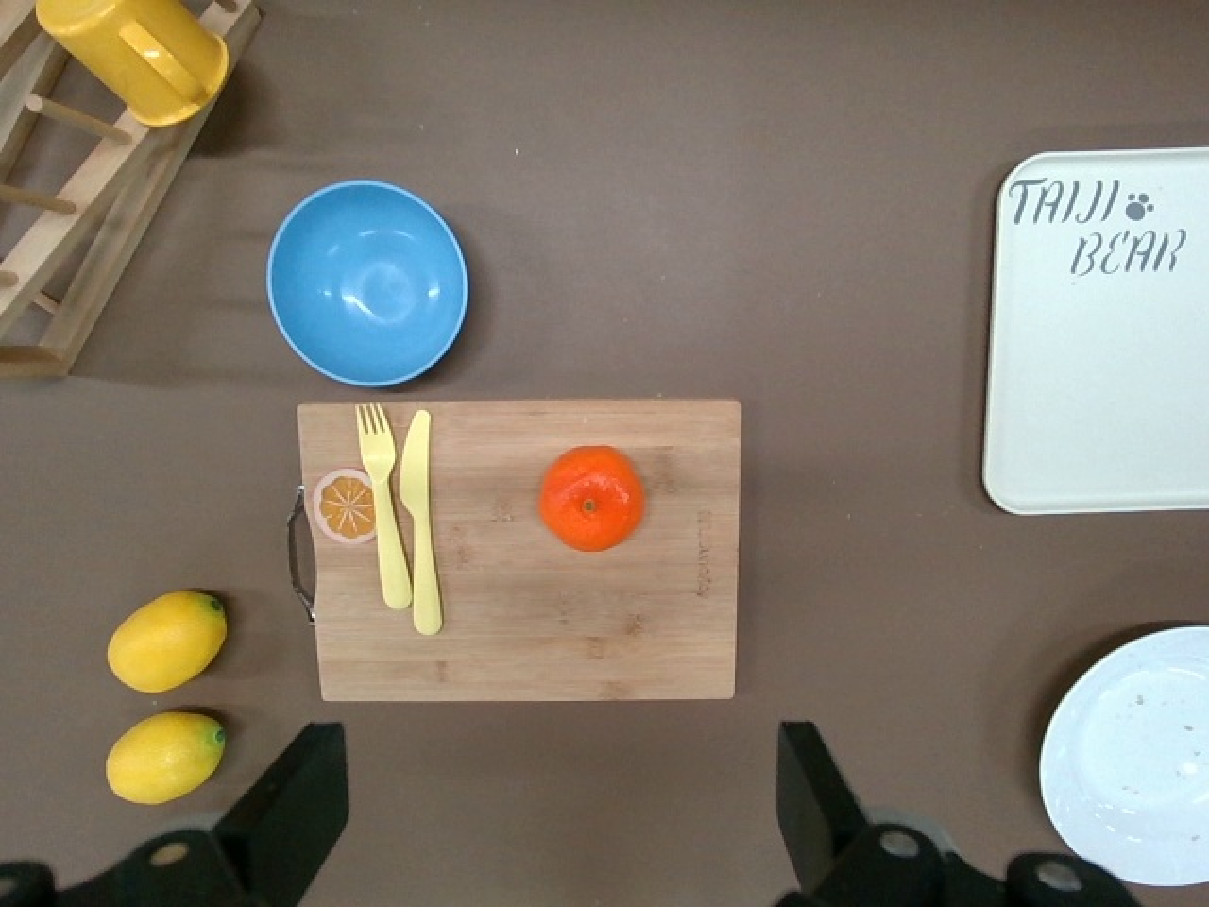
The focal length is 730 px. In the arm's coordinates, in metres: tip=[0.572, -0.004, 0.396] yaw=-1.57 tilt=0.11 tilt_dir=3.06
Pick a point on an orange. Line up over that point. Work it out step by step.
Orange: pixel (594, 499)
Spot straight below the gripper: (600, 451)
Offset right in the image ≈ -0.004 m
Offset up in the image ≈ -0.028 m
Image right, in the arm's axes = (cos(yaw), sin(yaw)) = (cos(-1.57), sin(-1.57)) = (0.001, -1.000)
Image up, in the arm's axes = (-sin(yaw), cos(yaw)) = (1.000, 0.001)
Move = offset right × image right + offset up × image up = -0.004 × (0.001, -1.000) + (-0.028) × (1.000, 0.001) = (-0.028, 0.004) m
Goal = tip + move = (0.572, -0.004) + (-0.028, 0.004) = (0.544, 0.000) m
Distance to move = √((-0.028)² + 0.004²) = 0.028 m
Already lined up (within 0.02 m)? 0.028 ≥ 0.02, so no
